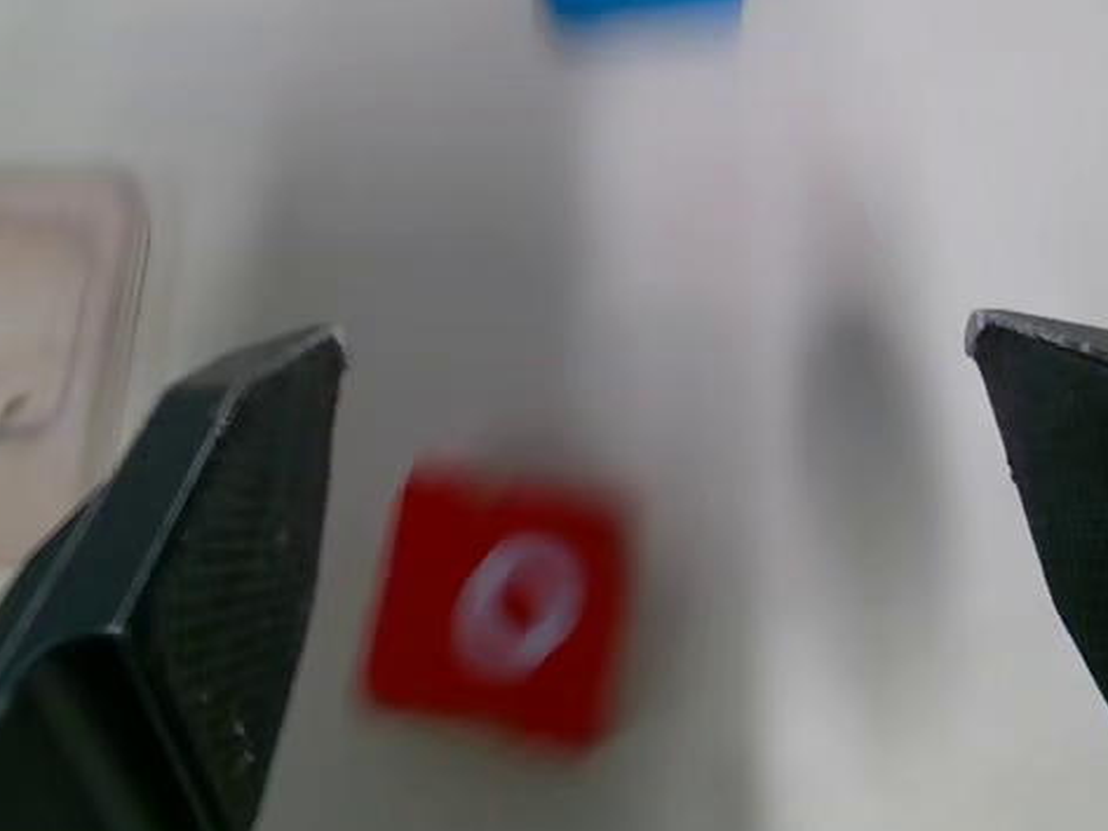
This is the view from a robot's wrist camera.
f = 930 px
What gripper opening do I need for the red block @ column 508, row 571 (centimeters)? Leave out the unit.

3.0

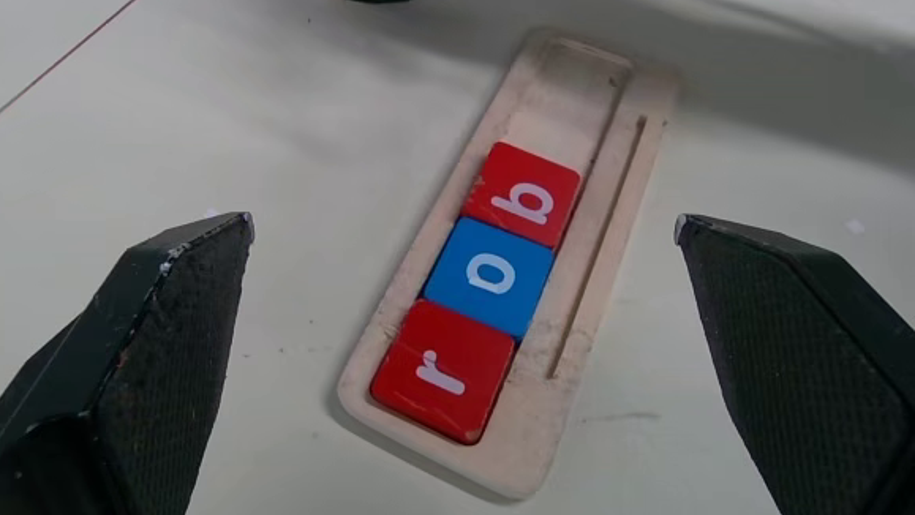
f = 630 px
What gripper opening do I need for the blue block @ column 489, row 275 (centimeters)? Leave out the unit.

3.1

